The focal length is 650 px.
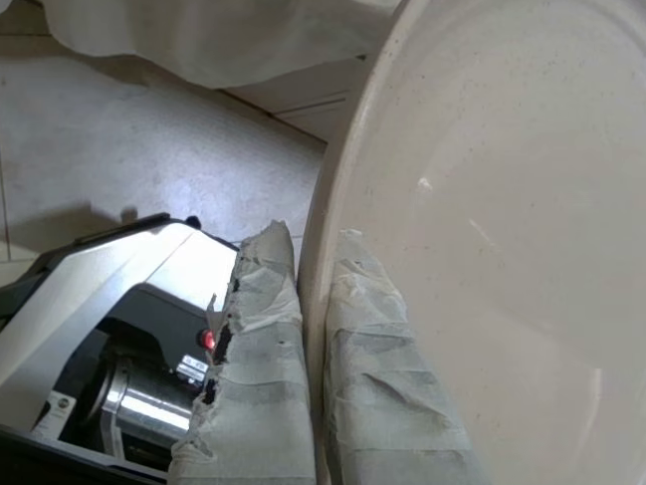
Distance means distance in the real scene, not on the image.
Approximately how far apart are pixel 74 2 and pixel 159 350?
0.417 metres

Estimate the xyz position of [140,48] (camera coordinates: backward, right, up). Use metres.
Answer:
(-0.766, -0.216, 0.229)

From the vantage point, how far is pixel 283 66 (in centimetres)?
74.1

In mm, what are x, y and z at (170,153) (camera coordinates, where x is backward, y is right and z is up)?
(-1043, -247, 142)

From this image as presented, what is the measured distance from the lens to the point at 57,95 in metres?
0.953

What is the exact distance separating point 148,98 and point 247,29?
0.390 m

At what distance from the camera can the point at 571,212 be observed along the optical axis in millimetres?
197

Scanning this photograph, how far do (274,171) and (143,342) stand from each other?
0.430 metres

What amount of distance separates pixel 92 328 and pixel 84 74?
42.3 cm

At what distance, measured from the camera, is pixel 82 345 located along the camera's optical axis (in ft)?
2.536

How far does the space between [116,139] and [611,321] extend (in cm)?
91.3

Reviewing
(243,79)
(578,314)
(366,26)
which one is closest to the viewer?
(578,314)

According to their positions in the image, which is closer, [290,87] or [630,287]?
[630,287]

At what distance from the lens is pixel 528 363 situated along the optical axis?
192 millimetres

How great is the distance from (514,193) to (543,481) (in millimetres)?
84

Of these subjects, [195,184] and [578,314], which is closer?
[578,314]

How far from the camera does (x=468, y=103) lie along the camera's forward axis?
6.96 inches

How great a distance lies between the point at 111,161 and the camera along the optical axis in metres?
1.000

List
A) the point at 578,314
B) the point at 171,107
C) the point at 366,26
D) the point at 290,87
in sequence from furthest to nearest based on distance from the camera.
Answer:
the point at 171,107, the point at 290,87, the point at 366,26, the point at 578,314

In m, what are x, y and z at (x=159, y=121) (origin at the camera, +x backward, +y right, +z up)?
(-1.030, -0.262, 0.191)

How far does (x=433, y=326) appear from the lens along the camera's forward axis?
175mm

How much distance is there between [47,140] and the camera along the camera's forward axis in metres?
0.952

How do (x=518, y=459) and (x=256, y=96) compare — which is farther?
(x=256, y=96)
